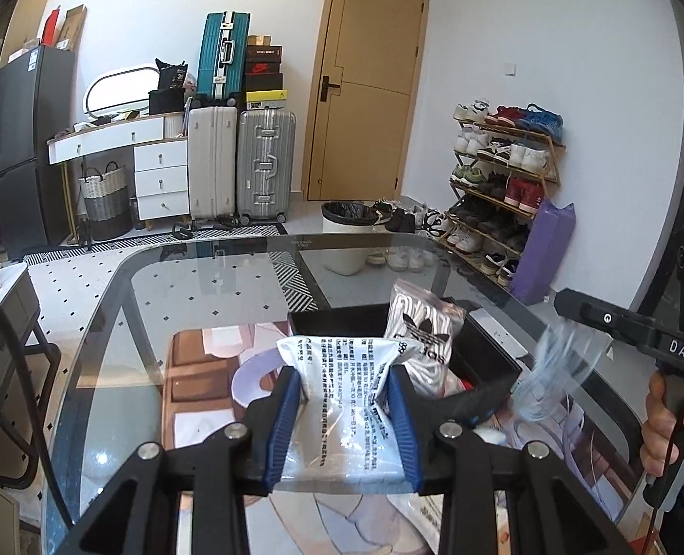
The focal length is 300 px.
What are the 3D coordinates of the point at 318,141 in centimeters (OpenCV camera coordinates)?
(-18.7, -109.7, 221.7)

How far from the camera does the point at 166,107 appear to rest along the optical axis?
133.7cm

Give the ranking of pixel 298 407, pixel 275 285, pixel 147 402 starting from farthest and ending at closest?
pixel 275 285
pixel 147 402
pixel 298 407

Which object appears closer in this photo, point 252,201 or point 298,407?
point 298,407

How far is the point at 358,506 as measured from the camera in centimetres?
17.1

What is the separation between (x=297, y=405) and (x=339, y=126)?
2.46 metres

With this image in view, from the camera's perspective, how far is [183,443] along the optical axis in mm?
193

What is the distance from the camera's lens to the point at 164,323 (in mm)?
324

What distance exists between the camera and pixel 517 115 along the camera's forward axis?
4.033ft

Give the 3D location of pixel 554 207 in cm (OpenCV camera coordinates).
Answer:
(101.3, -35.4, 114.1)

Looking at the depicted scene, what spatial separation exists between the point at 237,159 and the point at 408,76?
1.66 meters

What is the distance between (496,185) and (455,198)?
59.3cm

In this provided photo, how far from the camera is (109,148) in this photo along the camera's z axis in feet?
4.09

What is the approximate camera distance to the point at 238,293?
1.334 ft

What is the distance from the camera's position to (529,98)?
130.1 cm

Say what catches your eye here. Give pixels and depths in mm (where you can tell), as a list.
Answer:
- black open box (342, 320): 271 mm
- shoe rack (502, 178): 1505 mm
- printed anime mat (201, 392): 243 mm
- glass table (152, 290)
- bin (344, 223): 1238 mm

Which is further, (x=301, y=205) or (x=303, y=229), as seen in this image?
(x=301, y=205)

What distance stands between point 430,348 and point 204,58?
189.4 cm
